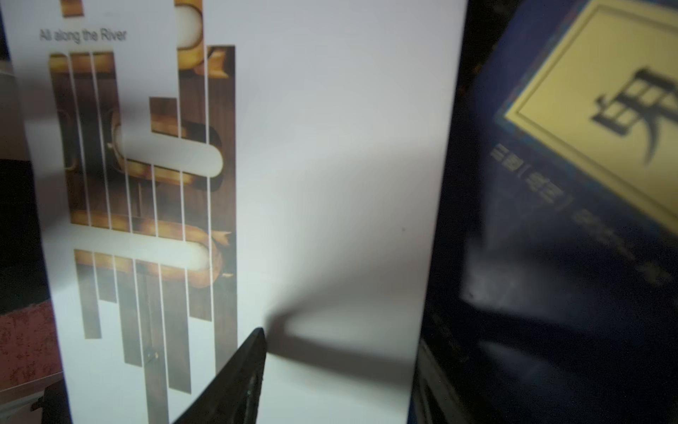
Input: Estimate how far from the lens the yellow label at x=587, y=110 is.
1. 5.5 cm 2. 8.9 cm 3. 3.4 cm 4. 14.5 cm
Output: 1.
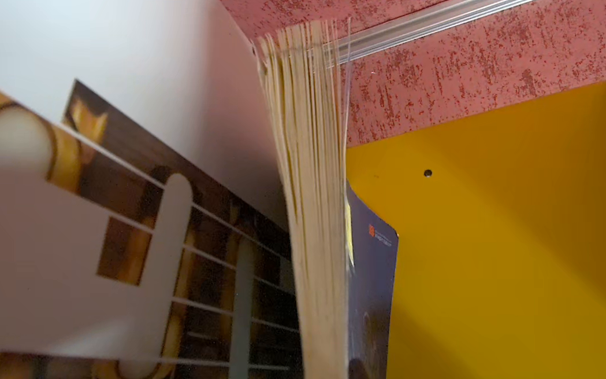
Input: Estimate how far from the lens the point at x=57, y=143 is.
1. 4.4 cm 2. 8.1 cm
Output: 2.
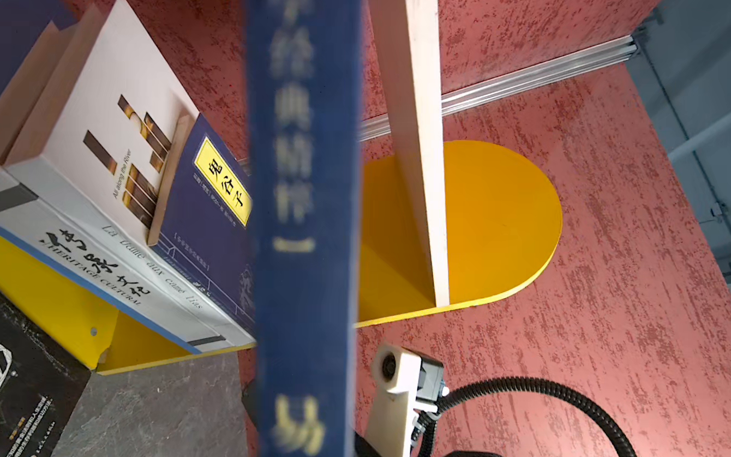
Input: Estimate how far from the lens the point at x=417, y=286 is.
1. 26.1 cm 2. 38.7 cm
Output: 2.
